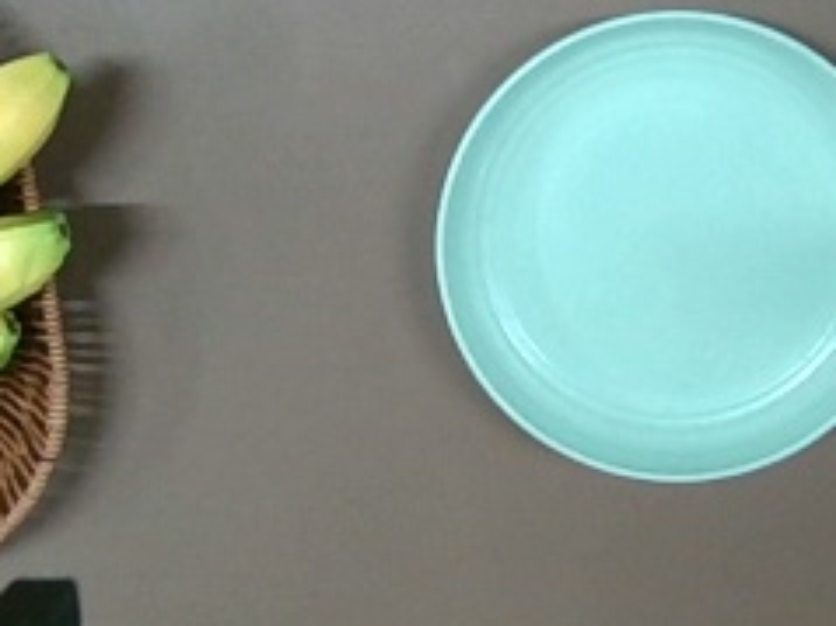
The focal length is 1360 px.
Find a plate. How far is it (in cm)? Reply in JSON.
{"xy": [680, 208], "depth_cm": 57.6}
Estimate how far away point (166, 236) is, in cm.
59.3
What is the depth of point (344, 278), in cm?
59.2
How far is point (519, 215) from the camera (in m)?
0.577
